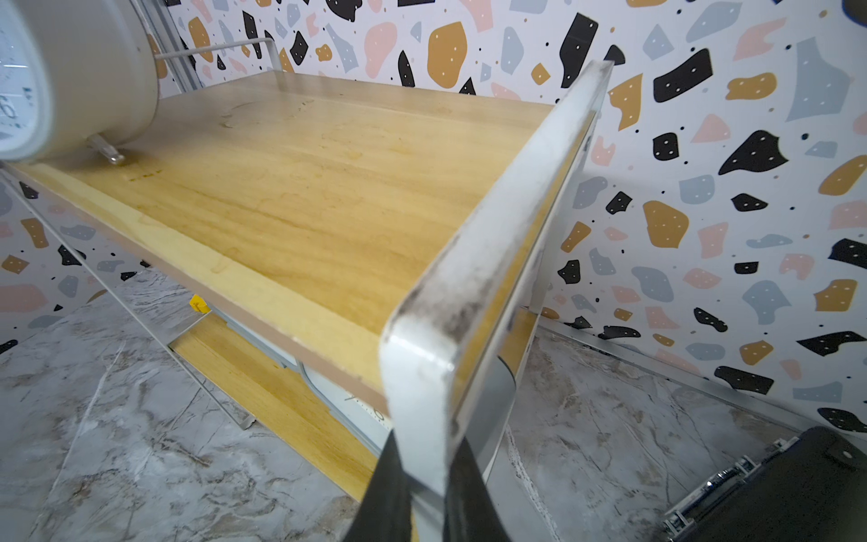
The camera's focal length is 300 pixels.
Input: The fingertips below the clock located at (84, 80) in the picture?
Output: Yes.
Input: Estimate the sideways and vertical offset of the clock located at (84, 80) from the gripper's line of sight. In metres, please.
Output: Left: 0.143 m, up: 0.097 m.
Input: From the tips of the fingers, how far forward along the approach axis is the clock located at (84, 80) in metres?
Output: 0.080 m.
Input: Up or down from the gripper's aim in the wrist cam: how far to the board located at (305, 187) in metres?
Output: Up: 0.060 m.
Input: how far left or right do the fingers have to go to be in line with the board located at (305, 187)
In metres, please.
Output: Left: 0.052 m.
